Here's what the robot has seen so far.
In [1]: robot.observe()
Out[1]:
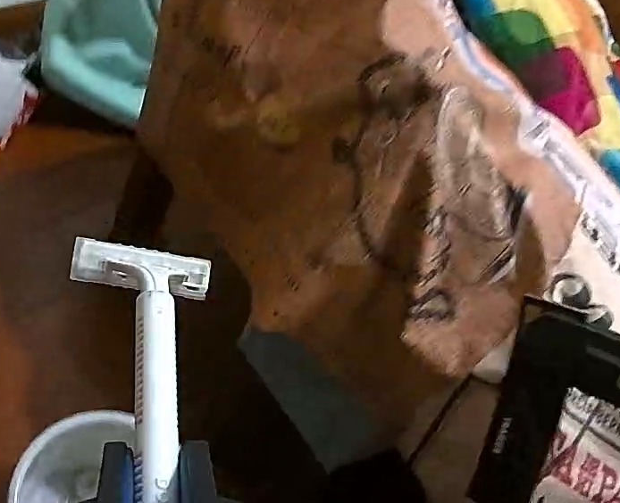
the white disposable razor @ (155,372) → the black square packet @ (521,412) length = 11.9 centimetres
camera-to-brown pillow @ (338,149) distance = 46.3 centimetres
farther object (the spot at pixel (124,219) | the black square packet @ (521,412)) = The spot at pixel (124,219)
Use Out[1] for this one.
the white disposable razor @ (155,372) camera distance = 12.8 centimetres
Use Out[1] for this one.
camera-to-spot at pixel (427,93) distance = 42.5 centimetres
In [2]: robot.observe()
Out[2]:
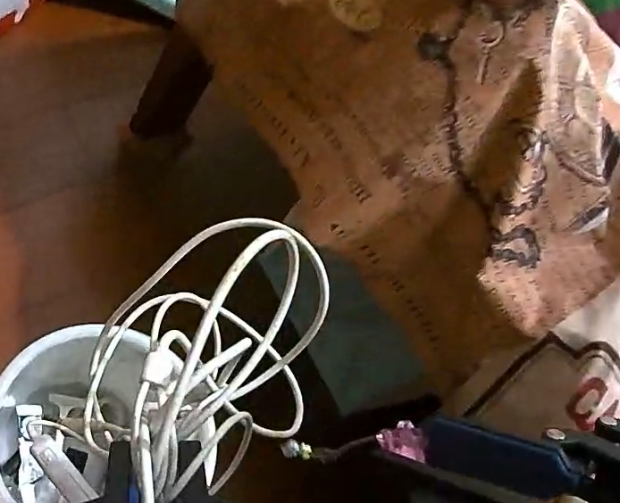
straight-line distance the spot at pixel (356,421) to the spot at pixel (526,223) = 43.6 centimetres
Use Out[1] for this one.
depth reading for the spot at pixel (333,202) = 44.8 centimetres
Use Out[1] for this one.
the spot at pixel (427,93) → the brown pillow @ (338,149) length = 9.1 centimetres
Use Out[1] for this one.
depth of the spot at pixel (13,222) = 73.1 centimetres
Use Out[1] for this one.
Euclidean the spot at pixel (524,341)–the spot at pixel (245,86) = 39.8 centimetres
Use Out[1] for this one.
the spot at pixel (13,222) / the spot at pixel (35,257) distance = 7.1 centimetres
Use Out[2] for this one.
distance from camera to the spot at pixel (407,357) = 65.7 centimetres
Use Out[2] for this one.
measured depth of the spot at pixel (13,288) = 54.1 centimetres
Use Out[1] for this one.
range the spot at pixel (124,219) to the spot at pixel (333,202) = 40.6 centimetres
